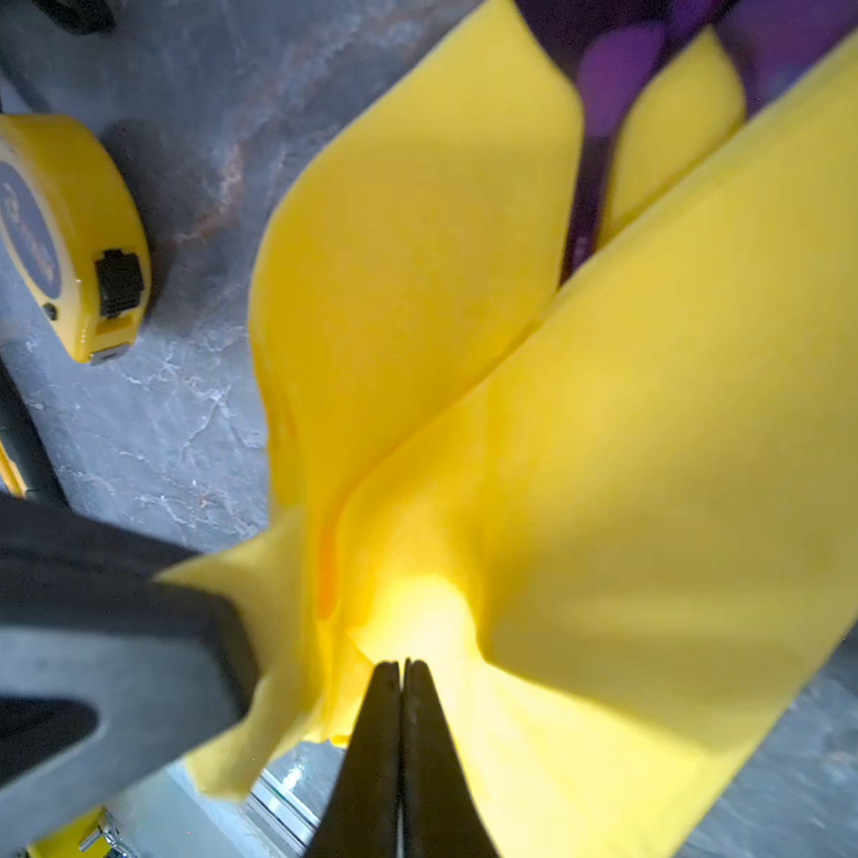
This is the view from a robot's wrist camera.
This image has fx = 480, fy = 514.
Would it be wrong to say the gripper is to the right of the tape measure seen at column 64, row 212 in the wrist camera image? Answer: no
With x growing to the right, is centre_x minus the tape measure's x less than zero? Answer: no
